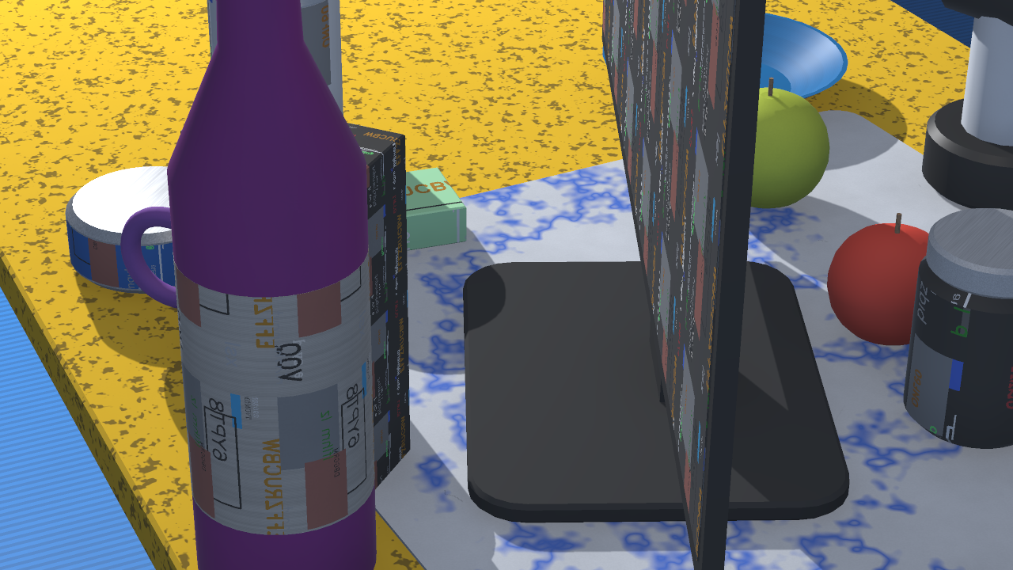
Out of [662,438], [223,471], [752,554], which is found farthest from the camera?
[662,438]

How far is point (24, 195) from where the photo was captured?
119.8cm

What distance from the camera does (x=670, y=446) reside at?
964mm

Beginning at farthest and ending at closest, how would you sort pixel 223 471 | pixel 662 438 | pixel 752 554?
pixel 662 438 → pixel 752 554 → pixel 223 471

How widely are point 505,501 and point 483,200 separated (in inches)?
11.93

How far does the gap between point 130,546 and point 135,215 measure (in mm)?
1243

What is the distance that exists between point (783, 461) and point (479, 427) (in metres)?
0.139

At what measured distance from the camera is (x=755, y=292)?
1.087m

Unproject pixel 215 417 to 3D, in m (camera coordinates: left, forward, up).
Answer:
(0.114, 0.836, -0.052)

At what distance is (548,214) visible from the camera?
1.181 metres

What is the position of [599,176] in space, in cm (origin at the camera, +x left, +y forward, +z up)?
(-5.3, 122.2, 6.2)

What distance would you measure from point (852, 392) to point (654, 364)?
0.317ft

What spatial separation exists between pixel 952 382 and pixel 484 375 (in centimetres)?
21.8

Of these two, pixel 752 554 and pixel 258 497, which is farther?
pixel 752 554

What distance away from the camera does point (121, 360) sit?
104.6cm

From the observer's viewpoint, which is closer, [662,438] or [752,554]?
[752,554]

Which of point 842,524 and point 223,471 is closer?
point 223,471

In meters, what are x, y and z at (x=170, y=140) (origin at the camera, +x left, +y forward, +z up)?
(0.199, 1.261, 0.085)

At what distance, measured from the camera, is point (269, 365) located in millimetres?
816

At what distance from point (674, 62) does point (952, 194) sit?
0.405 m

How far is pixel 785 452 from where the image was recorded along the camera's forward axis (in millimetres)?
961

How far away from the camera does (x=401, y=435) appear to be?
0.963m

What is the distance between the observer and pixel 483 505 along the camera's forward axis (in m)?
0.932
